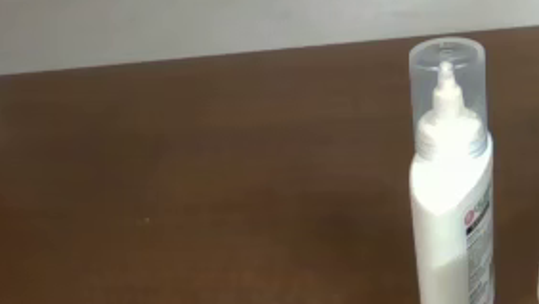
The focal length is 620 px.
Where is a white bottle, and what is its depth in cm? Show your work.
Location: (452, 165)
Opposite edges: (412, 205), (490, 204)
Size in the image = √((490 - 412)² + (205 - 204)²) = 78 px
Real size ≈ 3.3 cm
Depth = focal length × real size / size in the image = 620 × 3.3 / 78 = 26.2 cm
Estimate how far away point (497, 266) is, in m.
0.337
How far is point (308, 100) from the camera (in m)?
0.553
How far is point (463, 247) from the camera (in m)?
0.258
